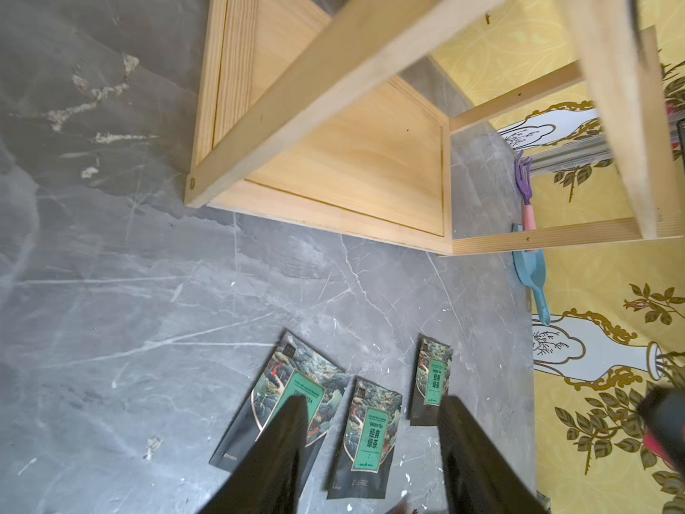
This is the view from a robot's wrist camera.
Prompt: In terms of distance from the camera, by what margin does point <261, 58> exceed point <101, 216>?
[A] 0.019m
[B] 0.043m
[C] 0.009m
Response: [B]

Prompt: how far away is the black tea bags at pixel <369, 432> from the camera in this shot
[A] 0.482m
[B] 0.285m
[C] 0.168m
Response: [B]

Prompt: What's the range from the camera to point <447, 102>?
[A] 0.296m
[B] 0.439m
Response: [B]

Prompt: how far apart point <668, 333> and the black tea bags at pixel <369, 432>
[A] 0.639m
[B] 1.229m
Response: [A]

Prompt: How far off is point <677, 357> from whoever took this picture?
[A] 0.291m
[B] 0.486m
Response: [B]

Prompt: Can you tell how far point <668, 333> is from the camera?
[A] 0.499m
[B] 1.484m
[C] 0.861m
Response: [A]

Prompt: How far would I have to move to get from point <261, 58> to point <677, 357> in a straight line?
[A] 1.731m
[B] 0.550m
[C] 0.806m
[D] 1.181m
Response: [C]

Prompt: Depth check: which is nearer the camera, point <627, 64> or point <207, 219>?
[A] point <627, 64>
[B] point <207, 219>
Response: [A]

